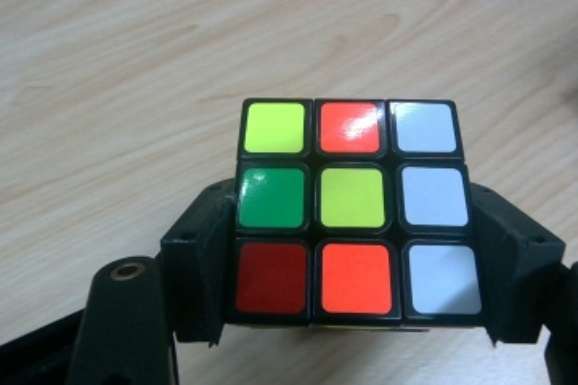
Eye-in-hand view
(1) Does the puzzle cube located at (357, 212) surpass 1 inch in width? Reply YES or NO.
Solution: YES
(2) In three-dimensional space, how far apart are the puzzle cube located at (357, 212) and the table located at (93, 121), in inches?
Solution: 6.7
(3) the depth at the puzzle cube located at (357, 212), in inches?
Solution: 3.5
